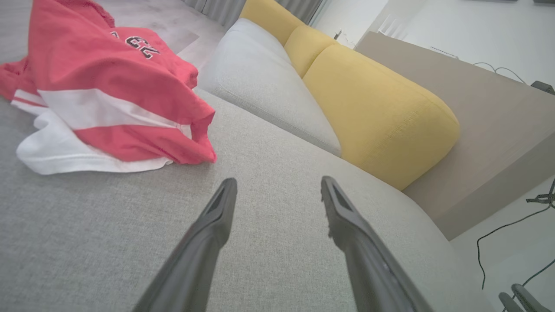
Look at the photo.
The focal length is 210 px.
Can you tell how far point <166, 27> is from the camera?
around 1766 millimeters
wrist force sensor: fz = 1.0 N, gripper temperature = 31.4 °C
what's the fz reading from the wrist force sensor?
1.0 N
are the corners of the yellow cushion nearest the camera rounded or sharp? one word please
rounded
Pick the farther one: the jersey at <109, 95> or point <383, 226>.
point <383, 226>
For point <275, 31> and point <217, 73>, which is farther from the camera?
point <275, 31>
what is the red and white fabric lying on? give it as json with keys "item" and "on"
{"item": "red and white fabric", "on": "grey sofa seat"}
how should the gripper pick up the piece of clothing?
pinch a raised fold and lift gently
